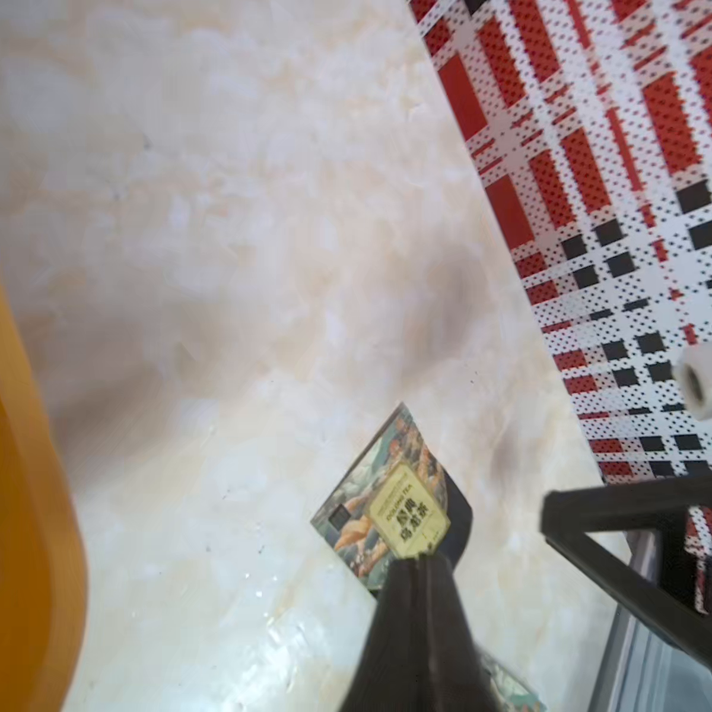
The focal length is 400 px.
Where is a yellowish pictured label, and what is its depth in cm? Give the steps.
Pixel: (406, 515)
Edge pixels: (380, 534), (432, 495)
Size in the image = √((432 - 380)² + (534 - 495)²) = 65 px
Real size ≈ 3.9 cm
Depth = focal length · real size / size in the image = 400 · 3.9 / 65 = 24.0 cm
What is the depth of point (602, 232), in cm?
36.9
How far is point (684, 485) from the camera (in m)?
0.144
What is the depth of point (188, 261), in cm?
17.2
